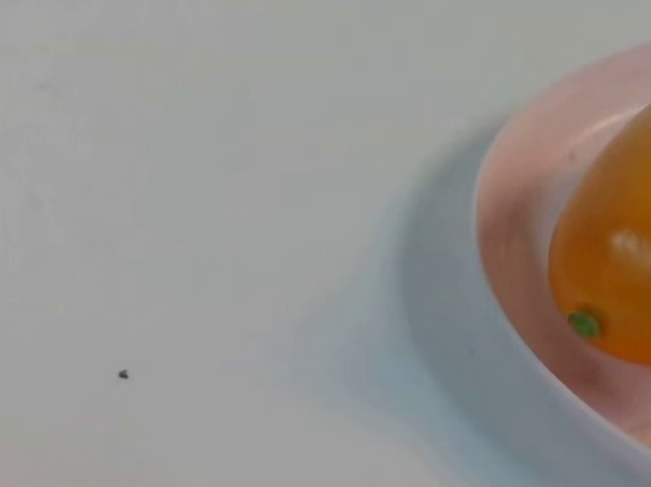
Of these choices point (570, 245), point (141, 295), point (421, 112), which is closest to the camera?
point (570, 245)

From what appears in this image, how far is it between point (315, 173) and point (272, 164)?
1.5 cm

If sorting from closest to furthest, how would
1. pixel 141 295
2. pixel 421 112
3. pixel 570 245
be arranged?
1. pixel 570 245
2. pixel 141 295
3. pixel 421 112

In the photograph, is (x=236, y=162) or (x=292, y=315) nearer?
(x=292, y=315)

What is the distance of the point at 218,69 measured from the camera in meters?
0.392

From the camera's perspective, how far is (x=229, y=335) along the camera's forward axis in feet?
0.974

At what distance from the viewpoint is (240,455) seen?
26.8 cm

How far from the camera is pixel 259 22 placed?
1.356ft

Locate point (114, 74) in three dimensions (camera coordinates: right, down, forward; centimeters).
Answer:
(-7.7, -6.1, 39.4)

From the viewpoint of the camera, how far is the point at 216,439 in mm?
272

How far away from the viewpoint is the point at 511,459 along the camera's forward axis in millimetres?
260

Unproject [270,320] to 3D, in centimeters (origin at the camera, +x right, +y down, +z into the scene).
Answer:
(-1.5, 2.1, 30.0)

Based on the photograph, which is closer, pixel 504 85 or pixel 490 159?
pixel 490 159

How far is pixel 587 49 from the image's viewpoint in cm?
38.4

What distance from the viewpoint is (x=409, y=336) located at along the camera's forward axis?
0.954 ft

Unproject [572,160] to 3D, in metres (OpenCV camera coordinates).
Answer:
(0.076, -0.025, 0.332)

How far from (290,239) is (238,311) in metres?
0.032

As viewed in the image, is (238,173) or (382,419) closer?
(382,419)

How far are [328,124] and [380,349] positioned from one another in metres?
0.102

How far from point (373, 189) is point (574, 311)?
0.315ft

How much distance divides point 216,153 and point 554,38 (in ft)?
0.430

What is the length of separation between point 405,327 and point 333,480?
0.169 ft

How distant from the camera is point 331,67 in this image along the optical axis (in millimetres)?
388
